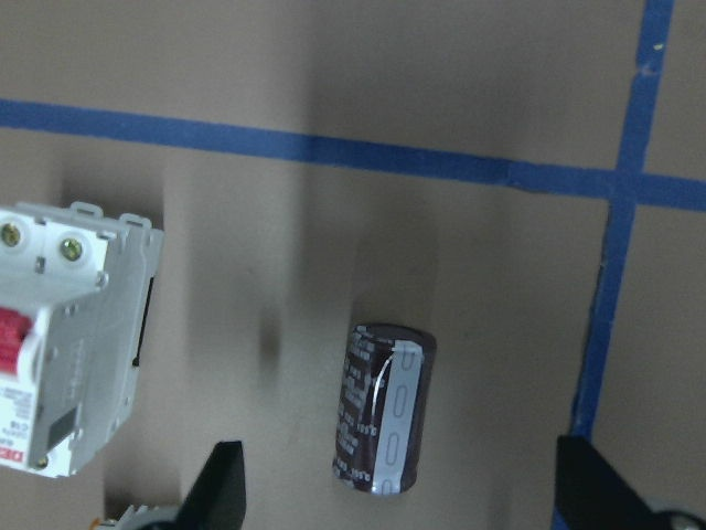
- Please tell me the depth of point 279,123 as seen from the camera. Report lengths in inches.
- 7.2 inches
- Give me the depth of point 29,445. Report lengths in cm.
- 12.9 centimetres
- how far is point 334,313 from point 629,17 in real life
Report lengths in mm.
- 146 millimetres
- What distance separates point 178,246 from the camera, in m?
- 0.188 metres
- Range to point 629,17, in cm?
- 17.5 centimetres
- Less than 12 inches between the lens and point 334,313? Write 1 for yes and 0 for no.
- 1
